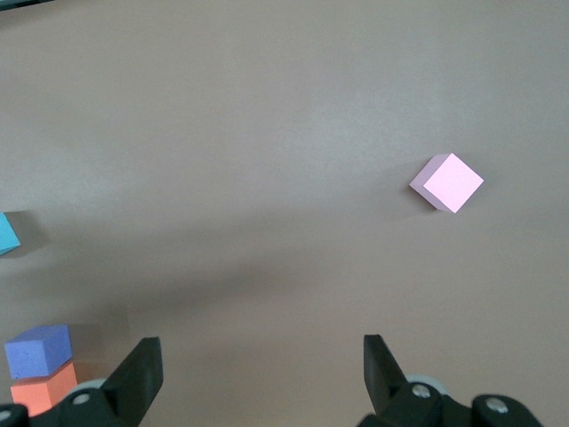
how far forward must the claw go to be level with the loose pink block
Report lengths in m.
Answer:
Something like 0.315 m.
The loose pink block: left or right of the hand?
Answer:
Hmm, right.
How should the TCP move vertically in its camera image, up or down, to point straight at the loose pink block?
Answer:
Up in the wrist-cam view.
